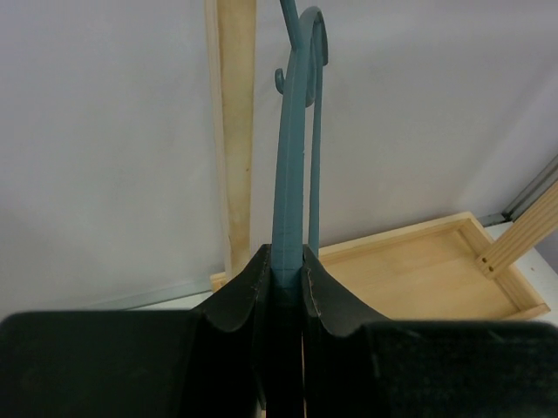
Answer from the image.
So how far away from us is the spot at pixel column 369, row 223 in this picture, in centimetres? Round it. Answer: That's 68 cm.
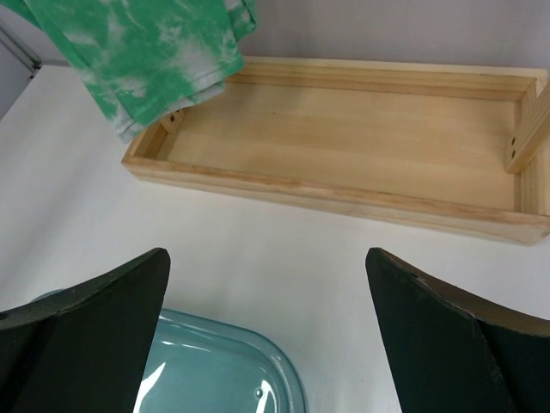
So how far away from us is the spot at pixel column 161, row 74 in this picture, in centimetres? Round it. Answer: That's 36 cm.
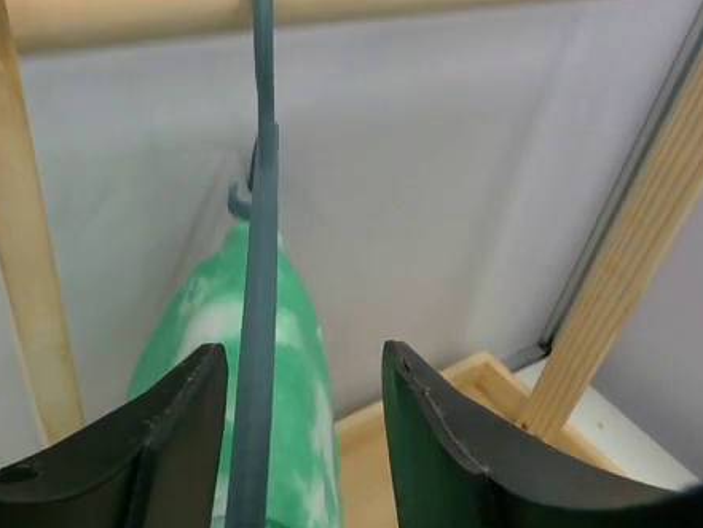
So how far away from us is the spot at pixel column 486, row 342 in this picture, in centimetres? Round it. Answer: That's 87 cm.
